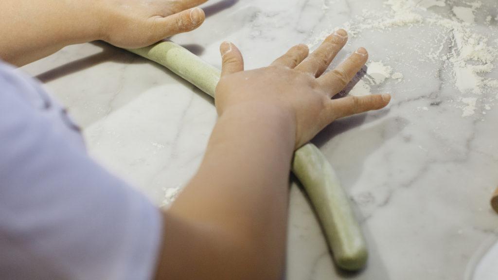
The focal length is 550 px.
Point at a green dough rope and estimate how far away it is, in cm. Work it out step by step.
Pixel: (301, 164)
Opposite edges: (166, 43), (367, 256)
Size in the image = √((367 - 166)² + (256 - 43)²) = 293 px
Real size ≈ 27.0 cm
Depth = focal length × real size / size in the image = 550 × 27.0 / 293 = 50.7 cm
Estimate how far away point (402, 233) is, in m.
0.497
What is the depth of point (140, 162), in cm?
56.6
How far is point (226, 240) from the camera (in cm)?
41.2
